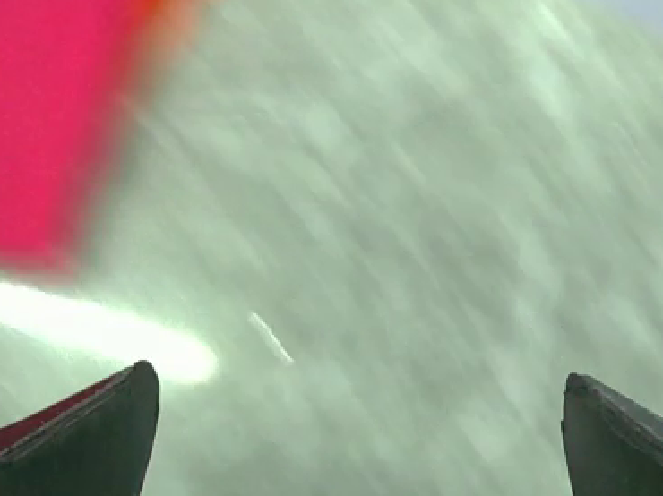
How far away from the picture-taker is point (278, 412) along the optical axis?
36.3 centimetres

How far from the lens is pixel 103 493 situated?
122 mm

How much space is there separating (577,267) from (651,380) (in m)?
0.08

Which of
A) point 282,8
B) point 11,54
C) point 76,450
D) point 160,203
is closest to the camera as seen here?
point 76,450

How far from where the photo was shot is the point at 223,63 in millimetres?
397

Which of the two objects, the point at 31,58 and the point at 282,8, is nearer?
the point at 31,58

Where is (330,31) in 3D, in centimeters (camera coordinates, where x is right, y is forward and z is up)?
(0.0, 41.4, 12.4)

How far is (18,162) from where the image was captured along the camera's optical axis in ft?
1.13

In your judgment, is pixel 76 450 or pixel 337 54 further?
pixel 337 54

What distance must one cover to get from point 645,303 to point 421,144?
0.17m

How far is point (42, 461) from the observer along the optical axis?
0.10 metres

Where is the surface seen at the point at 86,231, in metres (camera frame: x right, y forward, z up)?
(-0.122, 0.364, 0.007)

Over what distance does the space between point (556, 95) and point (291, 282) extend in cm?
20.6

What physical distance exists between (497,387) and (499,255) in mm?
77

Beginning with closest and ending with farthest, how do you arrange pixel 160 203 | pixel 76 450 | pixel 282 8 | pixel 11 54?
pixel 76 450 < pixel 11 54 < pixel 160 203 < pixel 282 8

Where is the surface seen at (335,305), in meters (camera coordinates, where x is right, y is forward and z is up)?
(0.003, 0.381, -0.031)

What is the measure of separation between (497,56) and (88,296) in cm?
27.4

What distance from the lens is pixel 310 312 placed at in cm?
37.7

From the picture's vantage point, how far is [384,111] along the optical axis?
1.347 feet

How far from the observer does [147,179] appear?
375mm

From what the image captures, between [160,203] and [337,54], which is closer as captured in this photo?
[160,203]

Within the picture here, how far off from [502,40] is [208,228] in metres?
0.22

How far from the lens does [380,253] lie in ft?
1.29
